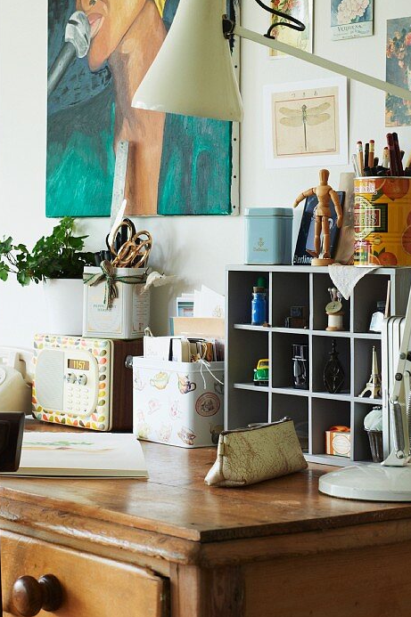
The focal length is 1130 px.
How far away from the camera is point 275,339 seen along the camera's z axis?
183 centimetres

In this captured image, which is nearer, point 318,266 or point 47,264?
point 318,266

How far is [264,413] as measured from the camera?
6.36 ft

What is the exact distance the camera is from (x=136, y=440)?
1836mm

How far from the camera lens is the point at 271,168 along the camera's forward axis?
6.71ft

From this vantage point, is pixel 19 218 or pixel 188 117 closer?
pixel 188 117

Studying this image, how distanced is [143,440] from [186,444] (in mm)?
110

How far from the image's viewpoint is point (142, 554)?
1263mm

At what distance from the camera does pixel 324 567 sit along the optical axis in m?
1.30

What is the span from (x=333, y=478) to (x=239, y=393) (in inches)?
19.1

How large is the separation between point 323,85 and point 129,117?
1.57 feet

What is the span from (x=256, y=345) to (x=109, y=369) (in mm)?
338

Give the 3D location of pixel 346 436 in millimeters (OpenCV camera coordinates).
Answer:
(211, 192, 1716)

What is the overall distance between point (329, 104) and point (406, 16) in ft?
0.67

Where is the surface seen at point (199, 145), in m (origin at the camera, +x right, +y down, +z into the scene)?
(-0.01, -0.31, 2.14)

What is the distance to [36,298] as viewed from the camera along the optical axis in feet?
8.39

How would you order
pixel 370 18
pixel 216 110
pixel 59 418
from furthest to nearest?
pixel 59 418
pixel 370 18
pixel 216 110

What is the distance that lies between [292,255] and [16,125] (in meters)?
0.94

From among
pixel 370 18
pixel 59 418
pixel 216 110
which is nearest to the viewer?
pixel 216 110

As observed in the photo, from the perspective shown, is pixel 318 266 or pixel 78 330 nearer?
pixel 318 266

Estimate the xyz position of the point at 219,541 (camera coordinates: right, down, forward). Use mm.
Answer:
(15, 247, 1216)

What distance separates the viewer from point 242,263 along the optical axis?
202cm

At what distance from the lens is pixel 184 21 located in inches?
61.5
